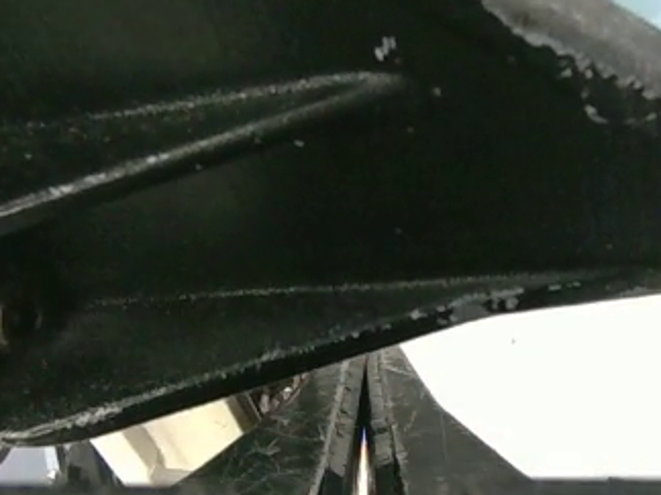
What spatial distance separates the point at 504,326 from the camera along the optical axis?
10.92 inches

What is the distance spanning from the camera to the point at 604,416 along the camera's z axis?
234 mm

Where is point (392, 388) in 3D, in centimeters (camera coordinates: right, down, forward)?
(0.9, 2.0, 11.3)

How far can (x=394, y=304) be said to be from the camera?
2.83 inches

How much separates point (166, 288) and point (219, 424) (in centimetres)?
36.0

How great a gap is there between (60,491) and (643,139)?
4.5cm

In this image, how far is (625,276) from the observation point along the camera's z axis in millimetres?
66

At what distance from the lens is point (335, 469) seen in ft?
0.285

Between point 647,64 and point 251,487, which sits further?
point 251,487

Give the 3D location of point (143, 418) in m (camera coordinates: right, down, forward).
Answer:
(-0.017, 0.016, 0.077)

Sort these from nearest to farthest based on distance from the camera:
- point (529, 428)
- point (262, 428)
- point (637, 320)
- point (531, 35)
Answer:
point (531, 35) < point (262, 428) < point (637, 320) < point (529, 428)

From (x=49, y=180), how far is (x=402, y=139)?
2.8 centimetres

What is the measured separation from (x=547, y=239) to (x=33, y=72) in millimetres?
43

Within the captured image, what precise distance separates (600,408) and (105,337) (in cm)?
19.1

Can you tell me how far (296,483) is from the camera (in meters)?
0.079

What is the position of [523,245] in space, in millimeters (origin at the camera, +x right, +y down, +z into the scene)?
(16, 0, 67)

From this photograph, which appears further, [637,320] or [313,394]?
[637,320]

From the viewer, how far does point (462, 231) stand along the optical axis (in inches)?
2.64

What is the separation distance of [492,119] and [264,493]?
0.042m

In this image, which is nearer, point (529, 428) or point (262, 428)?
point (262, 428)

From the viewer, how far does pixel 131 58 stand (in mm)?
61

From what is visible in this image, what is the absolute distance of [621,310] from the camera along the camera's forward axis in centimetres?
24.0

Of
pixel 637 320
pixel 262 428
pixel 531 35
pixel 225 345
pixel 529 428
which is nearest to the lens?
pixel 531 35
